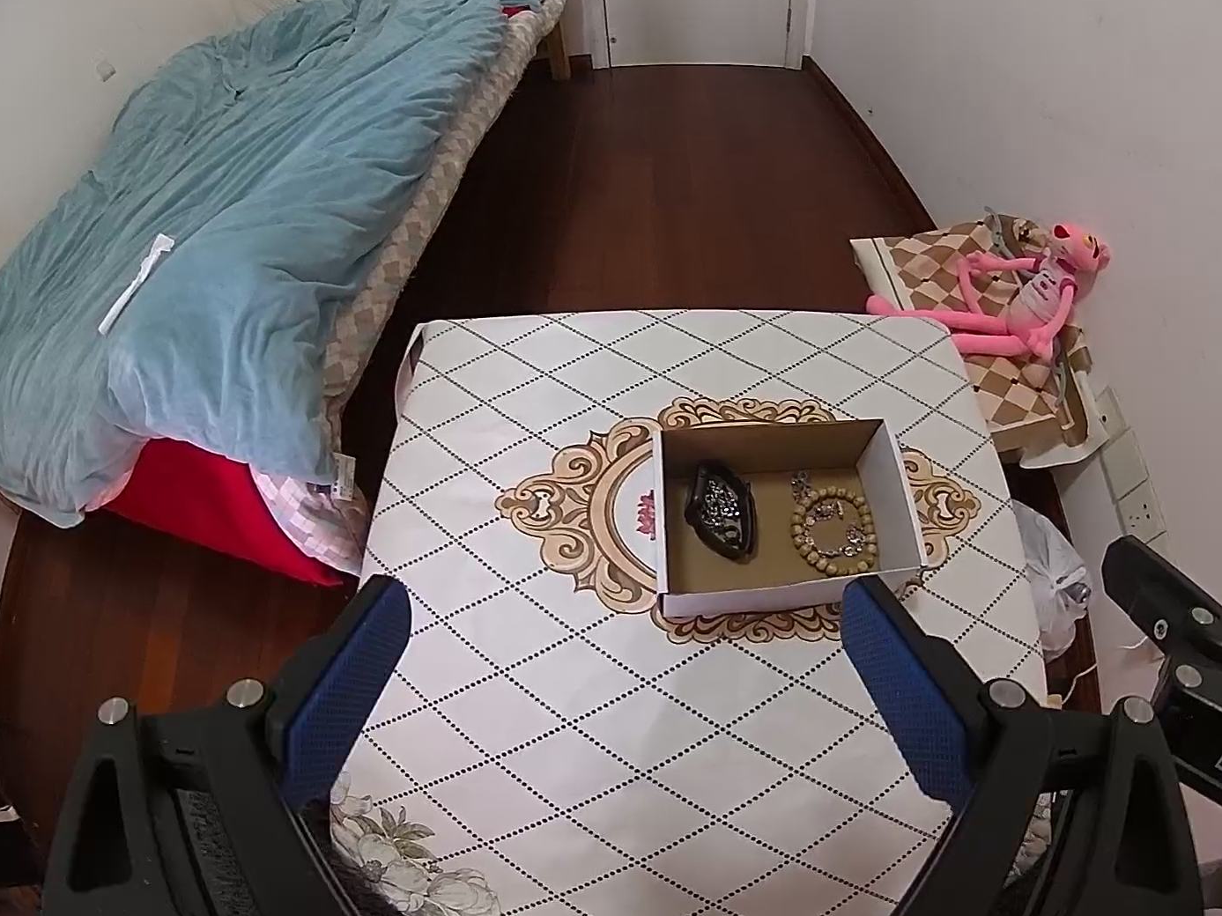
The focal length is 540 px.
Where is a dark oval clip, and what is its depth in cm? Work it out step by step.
Location: (721, 513)
Opposite edges: (713, 551), (735, 474)
Apparent size = sqrt((735 - 713)**2 + (551 - 474)**2) = 80 px
Real size ~ 6.3 cm
Distance = focal length * real size / apparent size = 540 * 6.3 / 80 = 42.5 cm
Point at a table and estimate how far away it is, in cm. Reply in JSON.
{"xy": [582, 794], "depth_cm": 30.8}
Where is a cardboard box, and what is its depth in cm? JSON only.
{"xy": [781, 601], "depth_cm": 34.6}
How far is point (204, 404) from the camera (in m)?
0.391
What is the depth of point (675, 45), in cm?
194.1
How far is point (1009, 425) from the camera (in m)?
0.685
